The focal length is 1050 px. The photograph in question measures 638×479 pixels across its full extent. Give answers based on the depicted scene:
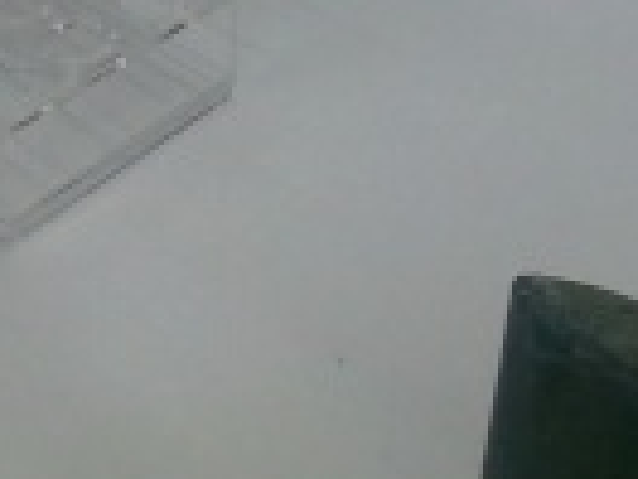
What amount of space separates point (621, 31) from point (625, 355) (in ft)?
0.821

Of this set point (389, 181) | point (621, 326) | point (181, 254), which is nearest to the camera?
point (621, 326)

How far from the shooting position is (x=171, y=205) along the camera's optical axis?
0.267m

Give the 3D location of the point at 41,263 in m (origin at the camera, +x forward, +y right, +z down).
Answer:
(0.249, -0.067, 0.005)

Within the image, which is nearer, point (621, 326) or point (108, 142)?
point (621, 326)

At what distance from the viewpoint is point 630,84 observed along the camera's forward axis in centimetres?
30.9

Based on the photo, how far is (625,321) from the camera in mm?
98

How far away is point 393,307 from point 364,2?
0.390ft

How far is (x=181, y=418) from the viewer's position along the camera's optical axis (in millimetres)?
221

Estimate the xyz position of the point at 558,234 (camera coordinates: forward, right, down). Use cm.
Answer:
(26.8, 5.4, 0.0)

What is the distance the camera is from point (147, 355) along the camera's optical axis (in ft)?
0.762

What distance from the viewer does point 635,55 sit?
0.318 metres

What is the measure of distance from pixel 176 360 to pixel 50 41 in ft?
0.287

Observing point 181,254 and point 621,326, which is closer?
point 621,326

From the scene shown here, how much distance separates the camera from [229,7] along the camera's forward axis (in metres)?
0.327

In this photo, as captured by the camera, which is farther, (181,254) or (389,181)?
(389,181)

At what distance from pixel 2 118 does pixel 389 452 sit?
0.117 metres

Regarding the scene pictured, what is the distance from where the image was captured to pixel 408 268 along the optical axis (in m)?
0.257

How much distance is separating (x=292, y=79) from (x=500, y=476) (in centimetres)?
21.3

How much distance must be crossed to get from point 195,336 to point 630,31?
162 millimetres

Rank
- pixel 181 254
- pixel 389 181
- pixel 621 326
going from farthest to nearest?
pixel 389 181 > pixel 181 254 > pixel 621 326

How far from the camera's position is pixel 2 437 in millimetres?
213

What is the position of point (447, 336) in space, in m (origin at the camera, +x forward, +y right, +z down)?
(0.243, 0.027, 0.022)
